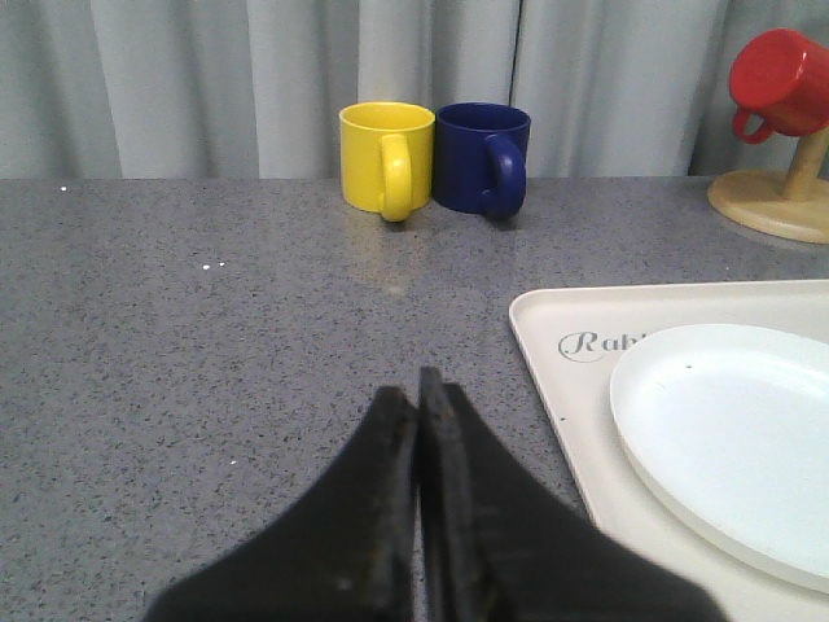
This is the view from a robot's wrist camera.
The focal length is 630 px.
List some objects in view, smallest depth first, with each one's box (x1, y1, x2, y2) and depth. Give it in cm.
- white plate: [610, 324, 829, 592]; 35.7 cm
- beige tray: [509, 280, 829, 622]; 42.2 cm
- red mug: [729, 29, 829, 144]; 50.5 cm
- yellow mug: [339, 102, 435, 222]; 54.3 cm
- dark blue mug: [433, 102, 530, 220]; 56.1 cm
- wooden mug holder: [707, 128, 829, 244]; 60.8 cm

